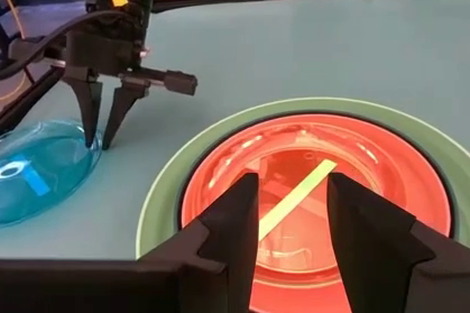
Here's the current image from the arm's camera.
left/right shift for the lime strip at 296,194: right: 2cm
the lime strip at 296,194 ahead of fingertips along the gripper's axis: 16cm
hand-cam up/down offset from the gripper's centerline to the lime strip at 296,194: down: 10cm
